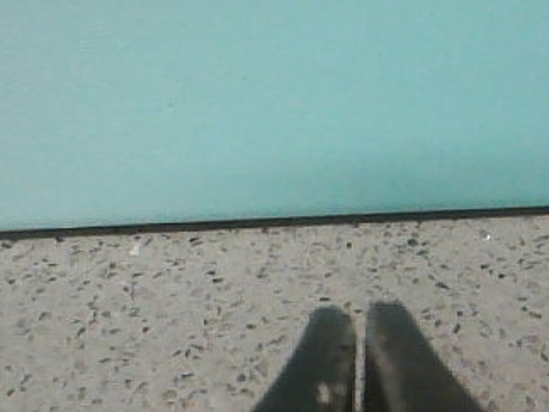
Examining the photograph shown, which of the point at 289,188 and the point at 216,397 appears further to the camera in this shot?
the point at 289,188

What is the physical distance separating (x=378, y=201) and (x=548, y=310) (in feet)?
0.164

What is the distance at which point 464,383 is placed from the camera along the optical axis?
0.577ft

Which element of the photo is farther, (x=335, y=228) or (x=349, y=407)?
(x=335, y=228)

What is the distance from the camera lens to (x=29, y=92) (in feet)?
0.637

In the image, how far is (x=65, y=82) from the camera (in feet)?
0.629

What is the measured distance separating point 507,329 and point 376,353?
0.098m

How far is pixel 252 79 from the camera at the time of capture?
18.7 cm

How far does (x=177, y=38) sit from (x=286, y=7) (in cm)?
2.5

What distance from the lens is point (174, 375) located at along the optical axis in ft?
0.616

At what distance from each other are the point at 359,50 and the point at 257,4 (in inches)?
0.95

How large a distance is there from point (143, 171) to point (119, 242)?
1.02 inches

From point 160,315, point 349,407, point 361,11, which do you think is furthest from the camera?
point 160,315

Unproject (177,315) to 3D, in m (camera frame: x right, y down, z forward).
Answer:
(-0.023, 0.026, 0.202)

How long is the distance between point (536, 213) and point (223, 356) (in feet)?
0.291

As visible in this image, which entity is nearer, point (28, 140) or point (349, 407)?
point (349, 407)

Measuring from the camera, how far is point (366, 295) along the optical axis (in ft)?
0.655

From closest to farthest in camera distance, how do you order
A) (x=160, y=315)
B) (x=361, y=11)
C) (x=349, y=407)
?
(x=349, y=407)
(x=361, y=11)
(x=160, y=315)

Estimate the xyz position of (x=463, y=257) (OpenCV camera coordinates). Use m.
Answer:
(0.047, 0.013, 0.205)

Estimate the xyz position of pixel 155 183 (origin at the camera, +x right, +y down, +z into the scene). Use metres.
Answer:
(-0.029, -0.006, 0.212)

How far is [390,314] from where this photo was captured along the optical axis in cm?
11.0

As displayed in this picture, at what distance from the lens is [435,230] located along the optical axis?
21.4 centimetres

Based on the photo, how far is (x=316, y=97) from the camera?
19.0 cm
